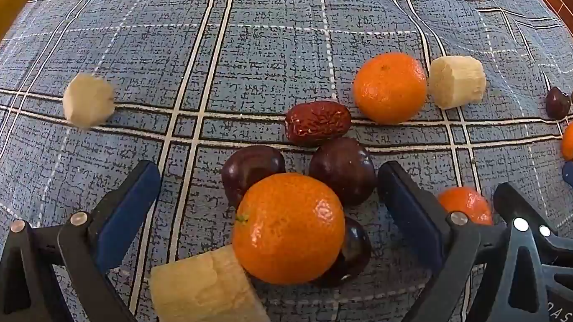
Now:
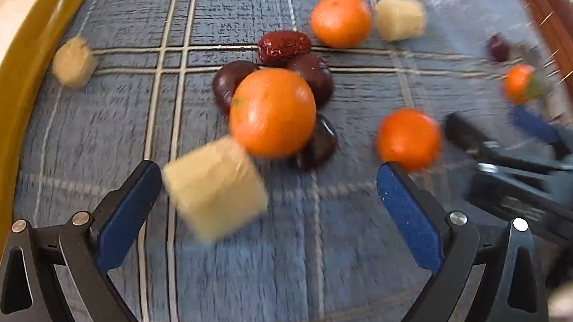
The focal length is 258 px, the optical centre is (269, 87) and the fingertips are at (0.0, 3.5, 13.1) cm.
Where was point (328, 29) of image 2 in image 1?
[373, 101]
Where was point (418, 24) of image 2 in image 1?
[478, 88]
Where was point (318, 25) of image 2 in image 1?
[361, 93]
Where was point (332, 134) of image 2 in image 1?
[365, 239]
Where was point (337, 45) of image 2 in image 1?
[382, 119]
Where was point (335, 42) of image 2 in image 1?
[380, 116]
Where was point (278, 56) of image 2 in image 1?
[307, 136]
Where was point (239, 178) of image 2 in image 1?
[235, 304]
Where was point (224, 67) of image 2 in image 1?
[239, 152]
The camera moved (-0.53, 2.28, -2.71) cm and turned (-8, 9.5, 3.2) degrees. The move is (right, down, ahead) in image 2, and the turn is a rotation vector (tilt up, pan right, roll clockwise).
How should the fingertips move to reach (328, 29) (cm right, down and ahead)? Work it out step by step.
Match in image 1: (373, 101)
Lens distortion: too large to triangulate
Depth ~ 14.6 cm
Right of the camera ~ 3.5 cm
Down from the camera ~ -3.4 cm
From the fingertips = (right, down, depth) - fingertips = (3.5, -3.4, 14.6) - (0.0, 3.5, 13.1) = (3.5, -6.9, 1.5) cm
Between the fingers? no
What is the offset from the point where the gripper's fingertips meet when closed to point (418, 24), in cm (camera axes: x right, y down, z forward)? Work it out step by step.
Match in image 1: (478, 88)
Lens distortion: too large to triangulate
Depth ~ 16.2 cm
Right of the camera ~ 10.9 cm
Down from the camera ~ -4.6 cm
From the fingertips = (right, down, depth) - fingertips = (10.9, -4.6, 16.2) - (0.0, 3.5, 13.1) = (10.9, -8.1, 3.1) cm
Between the fingers? no
